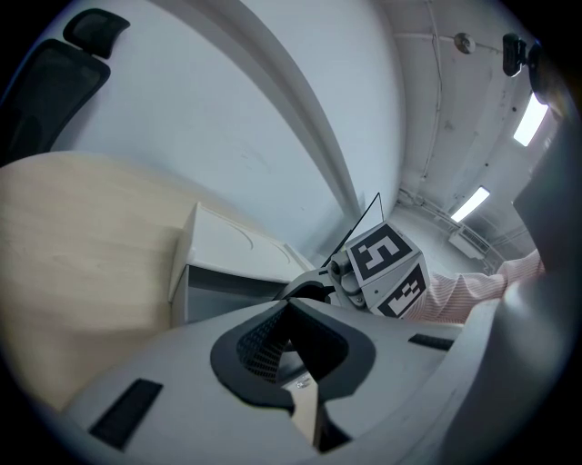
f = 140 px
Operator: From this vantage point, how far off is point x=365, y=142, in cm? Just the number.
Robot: 99.4
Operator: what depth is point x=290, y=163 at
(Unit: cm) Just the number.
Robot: 89.4
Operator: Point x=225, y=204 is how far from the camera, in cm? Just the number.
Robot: 68.7
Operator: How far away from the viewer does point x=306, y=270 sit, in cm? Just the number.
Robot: 30.8
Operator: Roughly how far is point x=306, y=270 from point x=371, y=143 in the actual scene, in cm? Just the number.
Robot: 140.7
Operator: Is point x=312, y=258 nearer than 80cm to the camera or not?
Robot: nope
